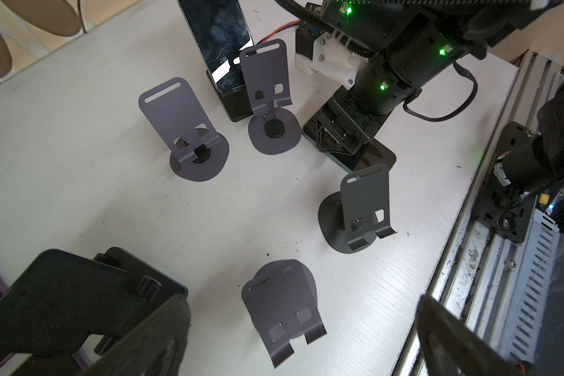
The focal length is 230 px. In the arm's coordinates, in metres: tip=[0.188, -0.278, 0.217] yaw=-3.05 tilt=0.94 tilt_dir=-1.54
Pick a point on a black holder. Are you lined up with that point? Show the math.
Black holder: at (73, 297)
Spot straight below the gripper: (293, 303)
Error right in the picture ≈ -0.182 m
Error up in the picture ≈ 0.006 m
Picture right, in the arm's axes = (cos(yaw), sin(yaw)) = (cos(-3.05), sin(-3.05)) = (-0.996, -0.091)
Picture up, in the arm's axes = (-sin(yaw), cos(yaw)) = (0.091, -0.996)
Move = error right × picture right + error up × picture up = -0.182 × (-0.996, -0.091) + 0.006 × (0.091, -0.996) = (0.182, 0.011) m
New position = tip + move = (0.188, -0.278) + (0.182, 0.011) = (0.370, -0.267) m
Length of the move = √(0.182² + 0.011²) = 0.182 m
Lined up (within 0.02 m)? 0.182 ≥ 0.02, so no
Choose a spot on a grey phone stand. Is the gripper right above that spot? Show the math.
Grey phone stand: at (280, 295)
Spot straight below the gripper: (293, 303)
Error right in the picture ≈ -0.011 m
Error up in the picture ≈ 0.006 m
Picture right, in the arm's axes = (cos(yaw), sin(yaw)) = (cos(-3.05), sin(-3.05)) = (-0.996, -0.091)
Picture up, in the arm's axes = (-sin(yaw), cos(yaw)) = (0.091, -0.996)
Move = error right × picture right + error up × picture up = -0.011 × (-0.996, -0.091) + 0.006 × (0.091, -0.996) = (0.012, -0.005) m
New position = tip + move = (0.188, -0.278) + (0.012, -0.005) = (0.200, -0.283) m
Length of the move = √(0.012² + (-0.005)²) = 0.013 m
Lined up (within 0.02 m)? 0.013 < 0.02, so yes
